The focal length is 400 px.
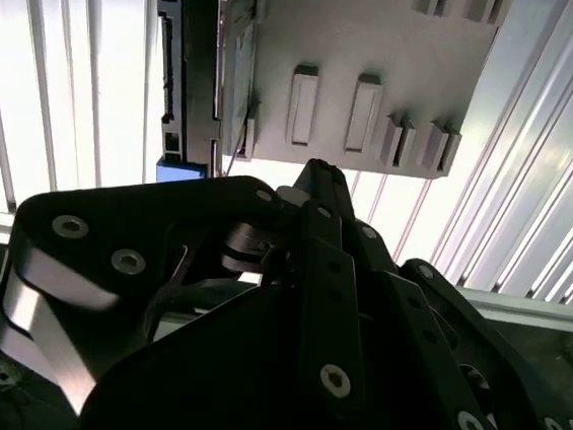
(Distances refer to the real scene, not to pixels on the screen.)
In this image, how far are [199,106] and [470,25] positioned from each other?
0.717 feet

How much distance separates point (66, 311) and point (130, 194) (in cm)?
2.9

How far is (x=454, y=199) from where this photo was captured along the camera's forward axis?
13.99 inches

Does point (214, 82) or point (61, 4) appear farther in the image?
point (61, 4)

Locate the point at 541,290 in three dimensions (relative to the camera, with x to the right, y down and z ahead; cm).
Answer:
(26.7, 7.9, 41.3)

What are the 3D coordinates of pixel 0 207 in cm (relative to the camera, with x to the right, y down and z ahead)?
(-25.9, -0.7, 36.4)

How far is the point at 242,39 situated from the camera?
205mm

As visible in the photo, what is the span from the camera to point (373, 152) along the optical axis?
0.322 metres

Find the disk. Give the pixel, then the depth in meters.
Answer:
[171, 75], 0.153 meters

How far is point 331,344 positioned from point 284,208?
54 millimetres

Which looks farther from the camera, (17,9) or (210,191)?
(17,9)

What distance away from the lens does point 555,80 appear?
300mm

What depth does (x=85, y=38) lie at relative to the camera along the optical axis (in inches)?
11.33

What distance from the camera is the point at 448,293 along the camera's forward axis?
115mm

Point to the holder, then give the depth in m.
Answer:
[375,44], 0.281 m

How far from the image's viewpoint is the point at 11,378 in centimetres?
177.9

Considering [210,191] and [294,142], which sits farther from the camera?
[294,142]

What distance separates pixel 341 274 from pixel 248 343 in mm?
29

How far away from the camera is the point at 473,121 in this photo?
1.041 ft
